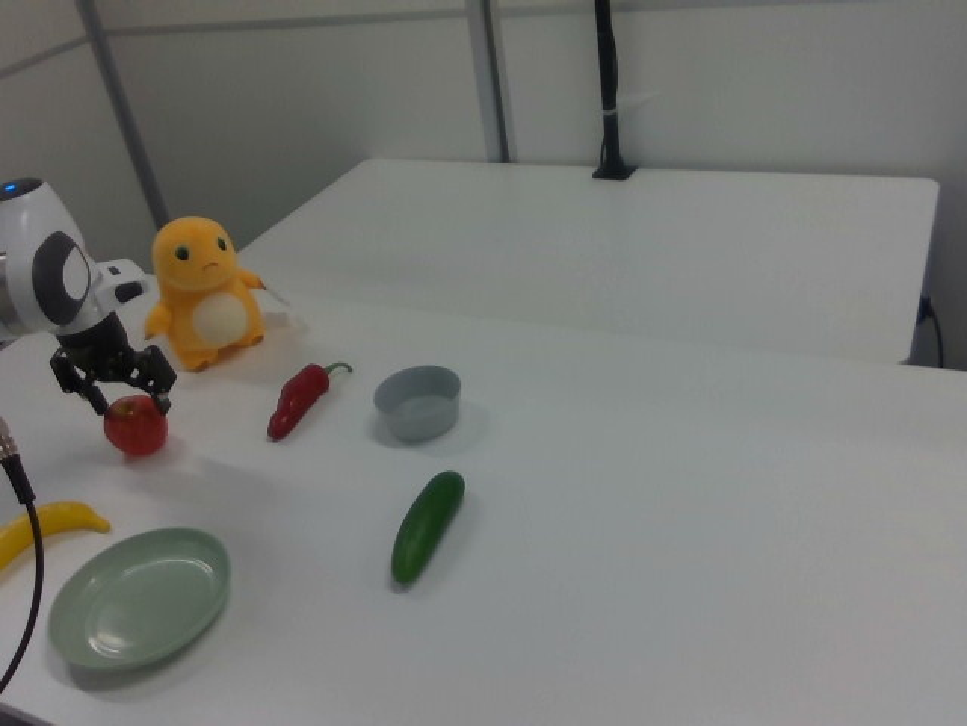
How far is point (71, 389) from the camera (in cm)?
120.9
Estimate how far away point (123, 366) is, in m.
1.167
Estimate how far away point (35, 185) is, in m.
1.007
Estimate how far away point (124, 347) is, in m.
1.154
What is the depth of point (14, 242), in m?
0.967
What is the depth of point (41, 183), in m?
1.016
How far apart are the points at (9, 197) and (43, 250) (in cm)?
7.4
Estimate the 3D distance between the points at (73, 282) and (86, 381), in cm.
23.6
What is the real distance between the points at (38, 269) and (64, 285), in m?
0.029
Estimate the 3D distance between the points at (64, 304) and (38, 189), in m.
0.136
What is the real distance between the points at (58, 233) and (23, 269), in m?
0.078
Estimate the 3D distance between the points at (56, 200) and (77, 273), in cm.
9.3
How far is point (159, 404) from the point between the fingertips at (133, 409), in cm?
5.4
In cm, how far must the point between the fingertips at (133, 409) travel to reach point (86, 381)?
7.6
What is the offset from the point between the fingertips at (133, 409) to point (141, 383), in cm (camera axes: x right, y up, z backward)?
3.2, 3.6, 5.9
